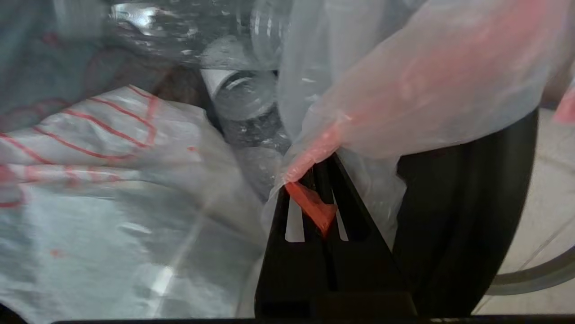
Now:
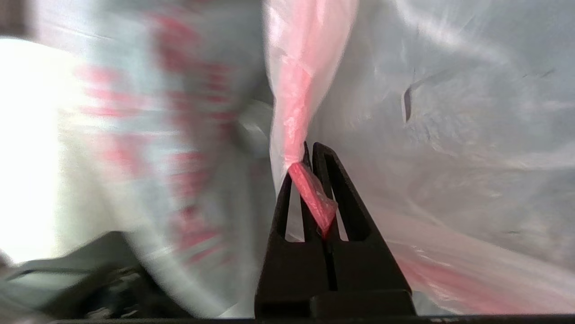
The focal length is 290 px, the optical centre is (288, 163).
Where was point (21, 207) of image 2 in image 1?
out of view
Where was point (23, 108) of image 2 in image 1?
out of view
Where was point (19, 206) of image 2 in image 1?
out of view
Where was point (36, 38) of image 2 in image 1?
out of view
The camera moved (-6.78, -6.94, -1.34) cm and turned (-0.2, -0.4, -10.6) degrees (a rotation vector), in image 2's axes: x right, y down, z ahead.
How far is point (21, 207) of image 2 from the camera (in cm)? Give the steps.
In image 1: out of view, so can't triangulate
Estimated depth: about 67.7 cm
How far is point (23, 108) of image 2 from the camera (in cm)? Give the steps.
In image 1: out of view, so can't triangulate
Estimated depth: about 55.6 cm
